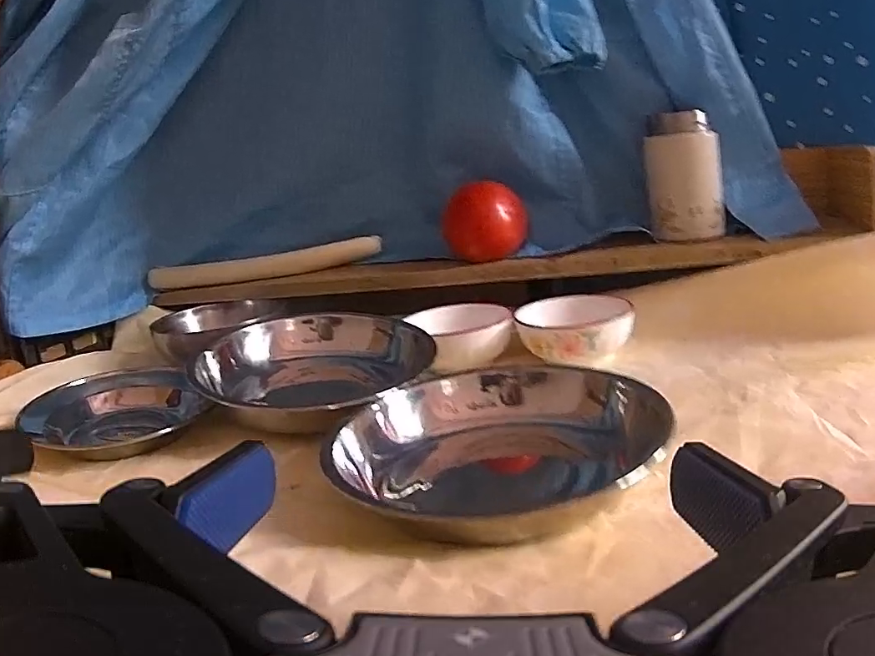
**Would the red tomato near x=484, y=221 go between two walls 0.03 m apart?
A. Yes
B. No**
B

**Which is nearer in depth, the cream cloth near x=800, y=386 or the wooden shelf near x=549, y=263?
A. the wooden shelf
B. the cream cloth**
B

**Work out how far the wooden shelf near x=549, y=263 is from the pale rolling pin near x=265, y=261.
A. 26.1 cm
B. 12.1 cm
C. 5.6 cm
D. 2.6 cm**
A

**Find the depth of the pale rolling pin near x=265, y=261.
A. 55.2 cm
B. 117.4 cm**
A

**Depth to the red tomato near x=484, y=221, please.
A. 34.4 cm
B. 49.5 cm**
B

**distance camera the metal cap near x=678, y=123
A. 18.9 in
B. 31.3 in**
A

